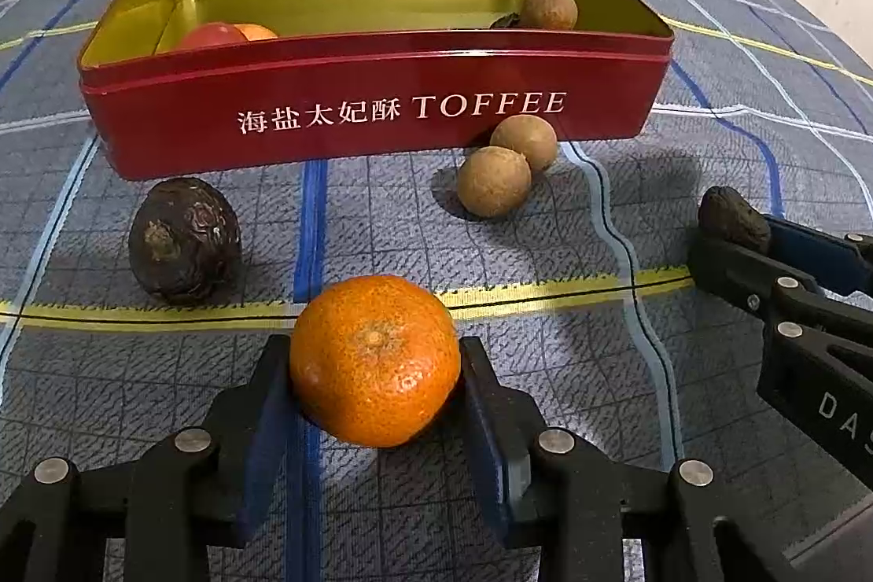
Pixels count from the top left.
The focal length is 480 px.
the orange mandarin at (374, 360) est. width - 3.8 cm
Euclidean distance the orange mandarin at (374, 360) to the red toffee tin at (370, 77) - 9.7 cm
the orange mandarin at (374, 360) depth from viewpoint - 9.8 cm
